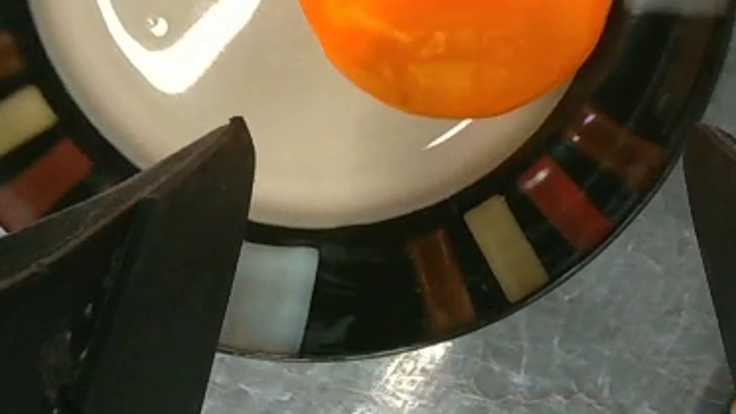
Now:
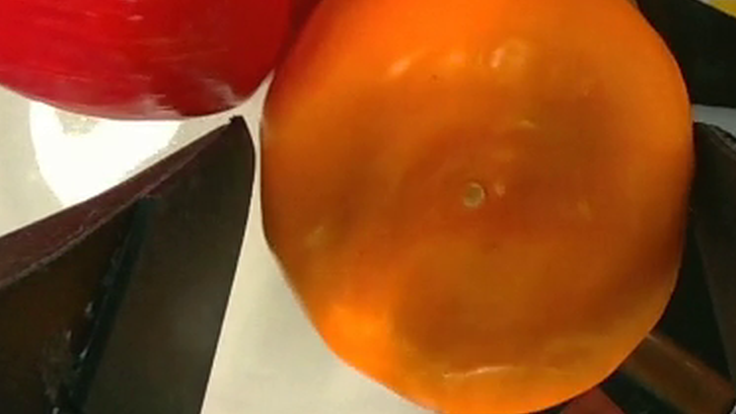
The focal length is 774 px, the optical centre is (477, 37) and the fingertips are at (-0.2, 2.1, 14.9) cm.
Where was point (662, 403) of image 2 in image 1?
[602, 172]
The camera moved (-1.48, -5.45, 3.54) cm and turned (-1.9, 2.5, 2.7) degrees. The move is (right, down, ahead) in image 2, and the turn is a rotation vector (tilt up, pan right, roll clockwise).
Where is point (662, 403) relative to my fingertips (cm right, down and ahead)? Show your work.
Match in image 1: (602, 172)
Lens distortion: small
With the camera's turn undone = (602, 172) rotated by (1.9, -2.5, -2.7) degrees = (573, 140)
Shift in y = 140 - 403 = -263 px
Pixels from centre = 140 - 37 = 103 px
Depth = (focal length * move down - pixels from centre * move ahead) / shift = (774 * (-5.45) - 103 * 3.54) / (-263) = (-4218.3 - 364.62) / (-263) = -4582.92 / (-263) = 17.4 cm
Right of the camera = (x - centre x) * depth / focal length = (662 - 477) * 17.4 / 774 = 4.2 cm
Down from the camera = (y - centre y) * depth / focal length = (403 - 37) * 17.4 / 774 = 8.2 cm
Offset = (right, down, depth) - fingertips = (4.2, 8.2, 17.4) - (-0.2, 2.1, 14.9) = (4.4, 6.1, 2.5) cm
Between the fingers? no
